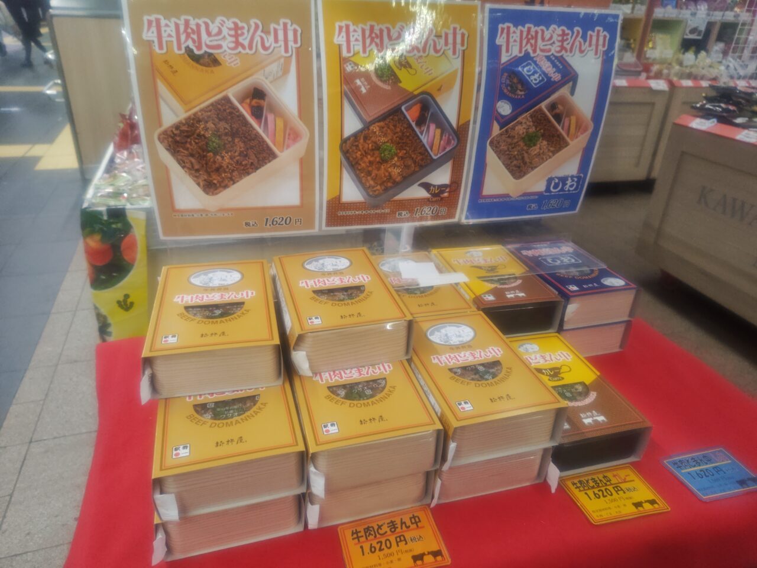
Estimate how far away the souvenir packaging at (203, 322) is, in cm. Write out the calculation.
Edges: (211, 263), (211, 393)
Physical size ≈ 15.5 cm
Size in pixels = 393 - 263 = 130 px
Focal length ≈ 500 px
Distance from the camera = focal length · physical size / size in pixels = 500 · 15.5 / 130 = 59.6 cm
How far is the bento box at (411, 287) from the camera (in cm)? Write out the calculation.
Edges: (372, 257), (475, 309)
Physical size ≈ 17.7 cm
Size in pixels = √((475 - 372)² + (309 - 257)²) = 115 px
Distance from the camera = focal length · physical size / size in pixels = 500 · 17.7 / 115 = 77.0 cm
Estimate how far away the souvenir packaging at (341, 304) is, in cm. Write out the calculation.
Edges: (286, 335), (409, 314)
Physical size ≈ 16.1 cm
Size in pixels = √((409 - 286)² + (335 - 314)²) = 125 px
Distance from the camera = focal length · physical size / size in pixels = 500 · 16.1 / 125 = 64.4 cm
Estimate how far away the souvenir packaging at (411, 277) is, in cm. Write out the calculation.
Edges: (373, 257), (475, 309)
Physical size ≈ 17.7 cm
Size in pixels = √((475 - 373)² + (309 - 257)²) = 114 px
Distance from the camera = focal length · physical size / size in pixels = 500 · 17.7 / 114 = 77.6 cm
